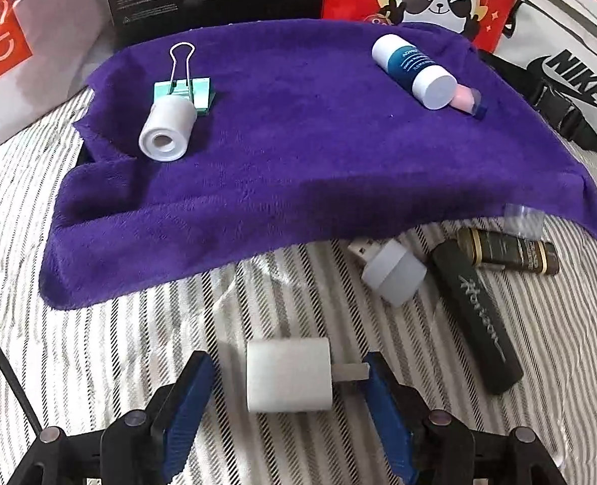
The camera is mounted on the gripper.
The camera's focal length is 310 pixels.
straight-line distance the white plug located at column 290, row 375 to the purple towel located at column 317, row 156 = 12.3 cm.
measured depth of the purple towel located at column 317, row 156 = 17.4 cm.
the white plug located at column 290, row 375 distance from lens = 9.5 cm.
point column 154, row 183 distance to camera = 15.9 cm.
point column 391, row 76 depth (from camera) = 22.9 cm.
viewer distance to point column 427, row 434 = 6.4 cm.
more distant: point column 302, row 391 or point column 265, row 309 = Point column 265, row 309.
